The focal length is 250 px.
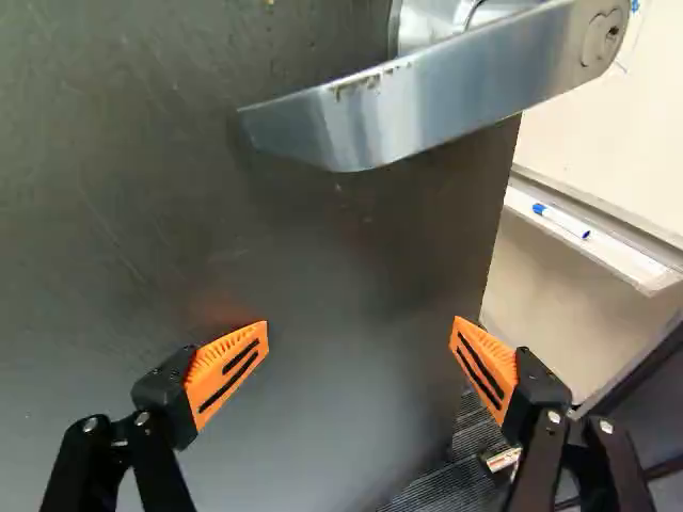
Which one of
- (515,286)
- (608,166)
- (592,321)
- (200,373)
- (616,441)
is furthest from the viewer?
(515,286)

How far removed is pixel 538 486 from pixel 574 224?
0.578 meters

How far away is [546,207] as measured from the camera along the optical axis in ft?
1.762

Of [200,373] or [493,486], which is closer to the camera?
[200,373]

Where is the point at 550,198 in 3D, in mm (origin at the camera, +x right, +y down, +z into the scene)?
(435, -151, 548)

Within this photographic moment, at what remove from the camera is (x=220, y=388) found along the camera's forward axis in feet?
0.446

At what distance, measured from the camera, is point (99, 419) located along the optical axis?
0.100 metres

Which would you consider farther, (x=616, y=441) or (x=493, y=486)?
(x=493, y=486)

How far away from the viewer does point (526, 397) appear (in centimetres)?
10.9

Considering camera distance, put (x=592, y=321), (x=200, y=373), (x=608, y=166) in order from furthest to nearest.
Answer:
(x=592, y=321)
(x=608, y=166)
(x=200, y=373)

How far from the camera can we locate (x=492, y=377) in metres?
0.131

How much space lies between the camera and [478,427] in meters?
0.834

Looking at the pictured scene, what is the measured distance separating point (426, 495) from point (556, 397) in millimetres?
884

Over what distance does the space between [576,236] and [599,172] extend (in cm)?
12.5

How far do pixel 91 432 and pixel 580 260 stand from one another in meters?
0.902

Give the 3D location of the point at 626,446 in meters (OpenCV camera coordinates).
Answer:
(0.102, 0.066, 0.089)

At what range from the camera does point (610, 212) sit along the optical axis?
1.491 feet

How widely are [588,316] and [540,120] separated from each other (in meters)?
0.523

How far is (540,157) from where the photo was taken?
21.66 inches

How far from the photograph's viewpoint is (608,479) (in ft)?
0.266

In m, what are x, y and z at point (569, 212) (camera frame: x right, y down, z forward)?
(0.444, -0.112, 0.510)

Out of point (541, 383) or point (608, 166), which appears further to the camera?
point (608, 166)

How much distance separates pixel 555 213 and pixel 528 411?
22.24 inches
